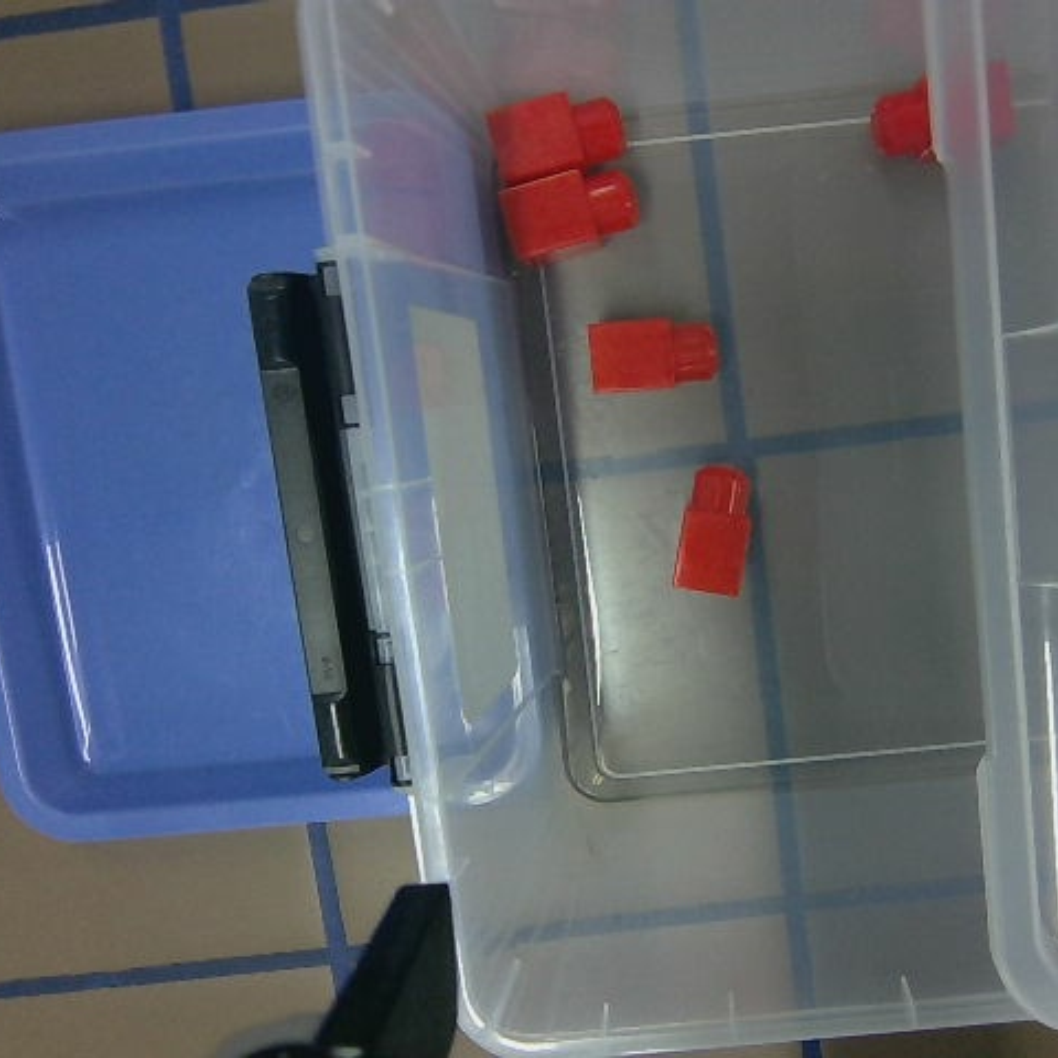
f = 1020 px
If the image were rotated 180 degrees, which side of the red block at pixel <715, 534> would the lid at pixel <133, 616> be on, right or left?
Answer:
Right
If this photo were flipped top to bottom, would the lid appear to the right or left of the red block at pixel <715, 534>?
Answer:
Left
